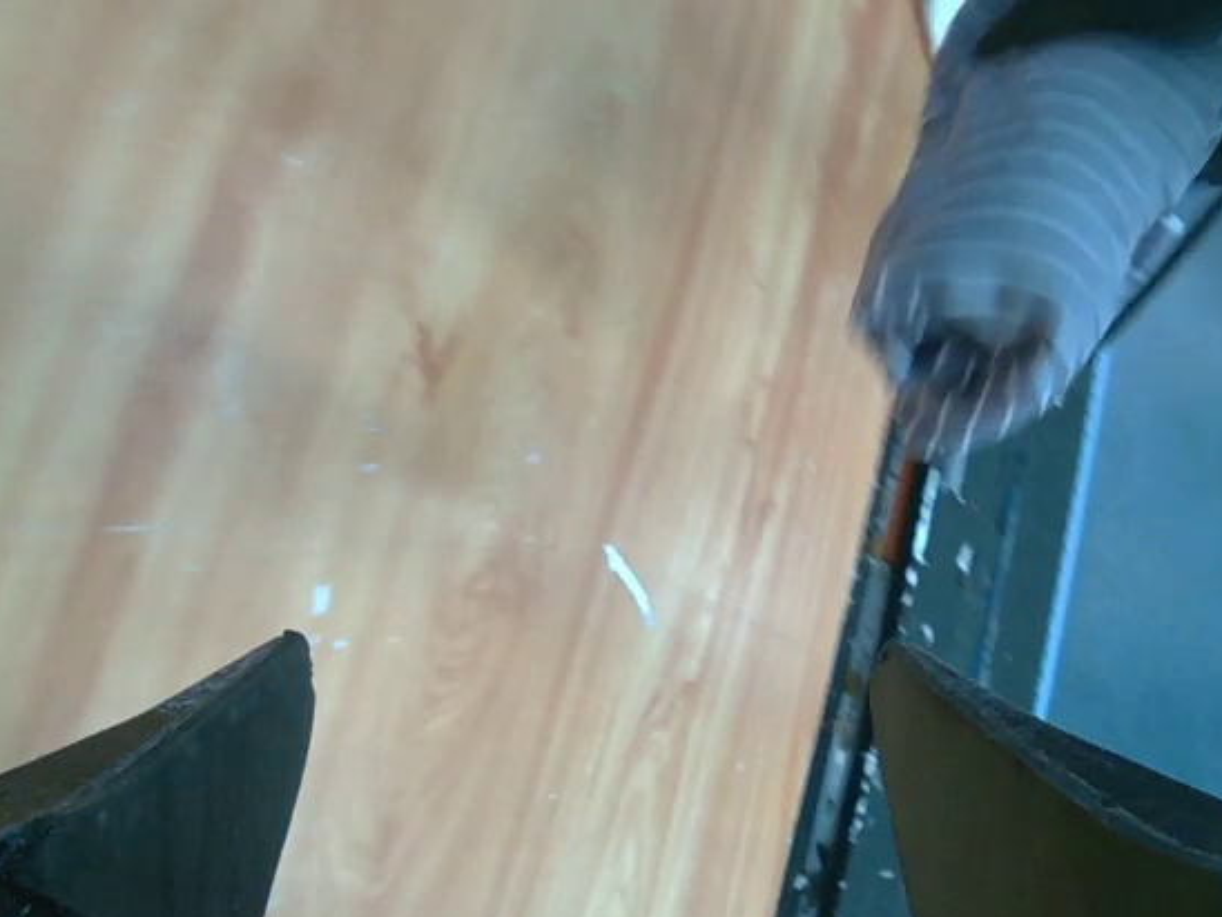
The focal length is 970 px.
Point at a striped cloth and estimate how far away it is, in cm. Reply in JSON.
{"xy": [1073, 128], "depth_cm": 18.4}
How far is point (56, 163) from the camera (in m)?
0.22
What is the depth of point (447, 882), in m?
0.28
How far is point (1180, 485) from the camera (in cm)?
57.7
